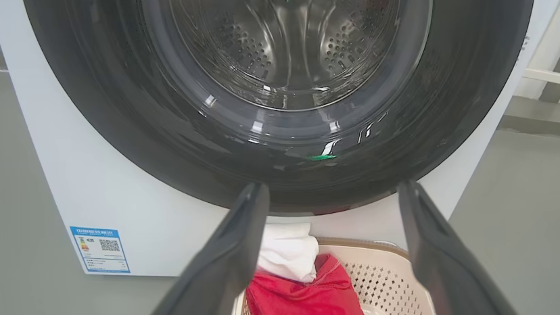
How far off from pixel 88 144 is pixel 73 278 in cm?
26.7

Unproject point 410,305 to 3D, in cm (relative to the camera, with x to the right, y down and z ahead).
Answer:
(22.0, 25.1, 52.5)

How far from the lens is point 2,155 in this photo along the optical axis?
0.739 meters

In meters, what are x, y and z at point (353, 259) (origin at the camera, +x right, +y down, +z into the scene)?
(0.129, 0.180, 0.564)

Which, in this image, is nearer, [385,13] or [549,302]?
[385,13]

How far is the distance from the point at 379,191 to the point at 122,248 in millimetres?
393

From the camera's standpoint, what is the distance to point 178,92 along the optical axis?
41.7cm

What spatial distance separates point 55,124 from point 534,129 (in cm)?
170.4

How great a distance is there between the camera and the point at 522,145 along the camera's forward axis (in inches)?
50.67

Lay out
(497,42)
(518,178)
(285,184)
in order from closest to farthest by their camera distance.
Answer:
(497,42) → (285,184) → (518,178)

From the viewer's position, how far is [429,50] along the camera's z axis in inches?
14.58

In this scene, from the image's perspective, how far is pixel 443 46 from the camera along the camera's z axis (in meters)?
0.362

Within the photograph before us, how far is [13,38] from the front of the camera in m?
0.362

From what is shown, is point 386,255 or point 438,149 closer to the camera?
point 438,149

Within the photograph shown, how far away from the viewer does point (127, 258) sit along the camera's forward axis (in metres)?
0.546

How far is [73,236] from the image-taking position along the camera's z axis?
1.711ft

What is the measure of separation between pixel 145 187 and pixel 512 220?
97.1 cm

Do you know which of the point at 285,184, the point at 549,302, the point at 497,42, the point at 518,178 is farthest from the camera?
the point at 518,178

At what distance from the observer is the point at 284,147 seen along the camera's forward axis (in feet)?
1.477

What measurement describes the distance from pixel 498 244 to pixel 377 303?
450mm

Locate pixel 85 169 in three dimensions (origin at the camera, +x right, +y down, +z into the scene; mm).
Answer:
(-242, 15, 453)

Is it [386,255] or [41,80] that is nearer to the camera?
[41,80]

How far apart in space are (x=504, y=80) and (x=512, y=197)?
0.848 metres
